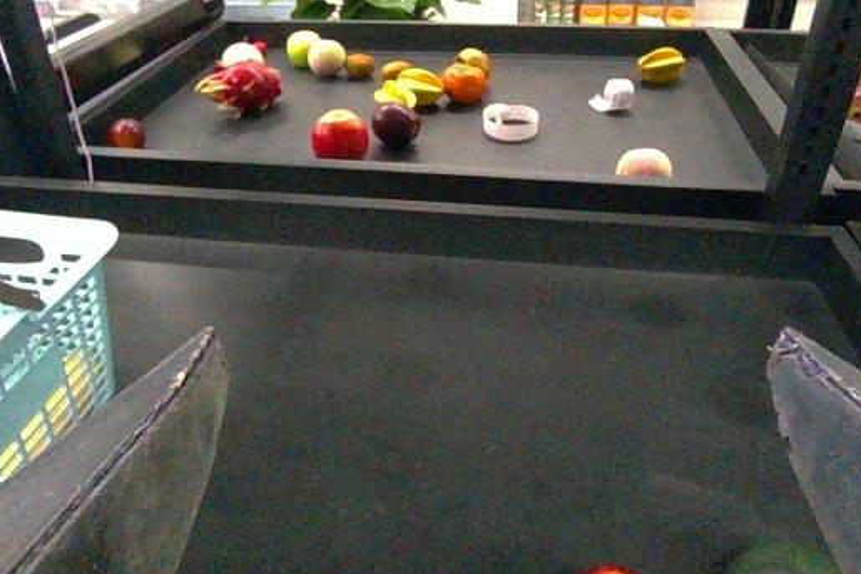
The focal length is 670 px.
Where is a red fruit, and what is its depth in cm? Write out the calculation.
Position in the image: (248, 86)
Endpoints: (213, 100), (280, 77)
Size in pixels = sqrt((280 - 213)^2 + (100 - 77)^2) = 71 px
Physical size: about 13.5 cm
Depth = focal length * physical size / size in pixels = 670 * 13.5 / 71 = 127.4 cm
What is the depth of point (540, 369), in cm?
69.6
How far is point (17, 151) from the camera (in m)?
0.96
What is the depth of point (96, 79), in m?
1.24
